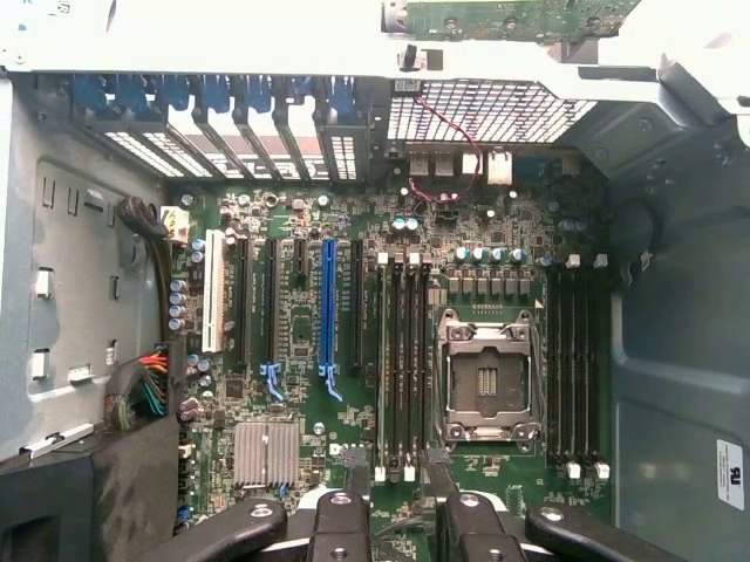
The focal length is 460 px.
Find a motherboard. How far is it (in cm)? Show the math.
Location: (379, 321)
Endpoints: (187, 352), (608, 337)
Span in pixels = √((608 − 187)² + (352 − 337)²) = 421 px
True span ≈ 30.8 cm
Depth = focal length × true span / span in pixels = 460 × 30.8 / 421 = 33.7 cm
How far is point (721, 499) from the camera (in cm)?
23.4
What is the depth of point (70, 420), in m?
0.24
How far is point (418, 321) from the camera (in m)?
0.34
